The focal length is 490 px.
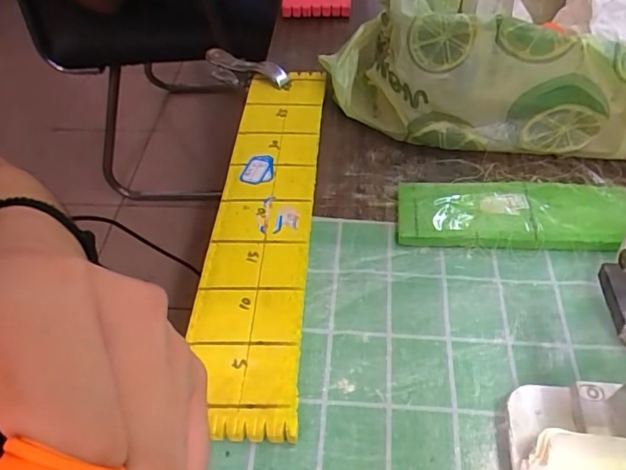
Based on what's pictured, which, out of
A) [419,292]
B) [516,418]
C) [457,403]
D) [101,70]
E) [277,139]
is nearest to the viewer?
[516,418]

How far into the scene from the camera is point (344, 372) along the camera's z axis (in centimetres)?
30.6

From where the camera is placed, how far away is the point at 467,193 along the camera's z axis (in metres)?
0.374

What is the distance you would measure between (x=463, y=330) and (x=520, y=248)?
83mm

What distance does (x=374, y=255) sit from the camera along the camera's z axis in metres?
0.357

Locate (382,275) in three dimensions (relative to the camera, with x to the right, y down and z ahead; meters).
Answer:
(0.049, 0.029, 0.345)

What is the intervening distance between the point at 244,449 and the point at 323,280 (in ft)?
0.399

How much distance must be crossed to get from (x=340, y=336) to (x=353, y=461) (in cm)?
7.7

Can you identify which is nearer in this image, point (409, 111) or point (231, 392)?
point (231, 392)

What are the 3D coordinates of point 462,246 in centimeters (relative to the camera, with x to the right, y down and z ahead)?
(11.0, 0.8, 35.4)

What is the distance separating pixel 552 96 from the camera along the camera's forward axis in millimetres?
374

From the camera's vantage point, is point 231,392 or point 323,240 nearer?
point 231,392

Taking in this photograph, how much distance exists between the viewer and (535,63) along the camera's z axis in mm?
358

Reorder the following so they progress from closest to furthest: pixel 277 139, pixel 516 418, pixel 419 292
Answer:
pixel 516 418, pixel 419 292, pixel 277 139

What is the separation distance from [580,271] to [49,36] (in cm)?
105.4

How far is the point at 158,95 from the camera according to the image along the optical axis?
1.608 meters

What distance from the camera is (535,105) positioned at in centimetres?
38.2

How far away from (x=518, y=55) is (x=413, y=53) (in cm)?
7.7

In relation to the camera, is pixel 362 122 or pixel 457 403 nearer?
pixel 457 403

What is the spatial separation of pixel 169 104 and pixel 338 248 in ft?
4.519

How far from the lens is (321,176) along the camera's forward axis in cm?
41.6

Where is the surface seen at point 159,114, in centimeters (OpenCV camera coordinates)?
(-49.6, -38.9, 160.6)

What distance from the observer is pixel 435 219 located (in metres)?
0.361
